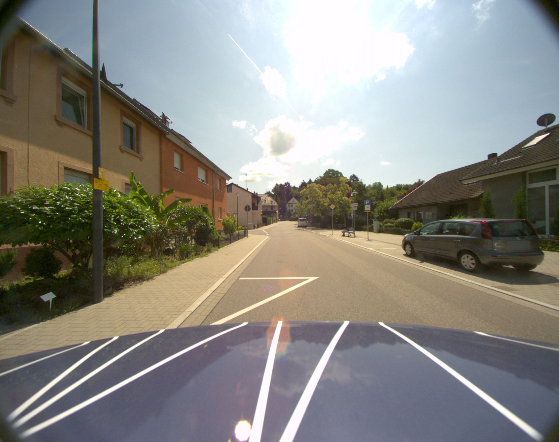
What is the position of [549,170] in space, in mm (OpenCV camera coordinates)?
(15363, -3005, 11204)

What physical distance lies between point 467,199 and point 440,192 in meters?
5.54

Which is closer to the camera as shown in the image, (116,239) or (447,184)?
(116,239)

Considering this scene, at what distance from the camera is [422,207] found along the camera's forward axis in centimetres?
2042

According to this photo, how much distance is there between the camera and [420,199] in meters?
22.3

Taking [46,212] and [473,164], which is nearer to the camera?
[46,212]

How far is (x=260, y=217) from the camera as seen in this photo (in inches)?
1977

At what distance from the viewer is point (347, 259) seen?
8529 millimetres

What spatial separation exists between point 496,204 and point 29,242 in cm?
2201

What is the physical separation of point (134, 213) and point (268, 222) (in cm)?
4692

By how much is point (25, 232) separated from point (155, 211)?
14.4 ft

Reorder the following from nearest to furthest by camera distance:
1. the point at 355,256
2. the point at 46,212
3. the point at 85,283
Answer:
the point at 46,212, the point at 85,283, the point at 355,256

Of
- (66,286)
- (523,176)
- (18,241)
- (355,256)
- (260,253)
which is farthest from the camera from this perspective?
(523,176)

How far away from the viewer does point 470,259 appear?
18.2 ft

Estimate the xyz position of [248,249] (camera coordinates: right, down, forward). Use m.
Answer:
(-1.88, 1.54, 11.64)

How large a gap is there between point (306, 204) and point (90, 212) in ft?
132

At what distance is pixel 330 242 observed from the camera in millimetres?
15209

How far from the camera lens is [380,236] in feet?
64.6

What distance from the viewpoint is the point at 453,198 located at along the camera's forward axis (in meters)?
17.3

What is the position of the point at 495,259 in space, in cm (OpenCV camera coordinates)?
(562, 95, 513)

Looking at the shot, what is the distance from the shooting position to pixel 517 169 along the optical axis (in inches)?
460

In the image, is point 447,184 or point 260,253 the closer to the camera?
point 260,253

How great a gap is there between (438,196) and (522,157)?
23.0 feet
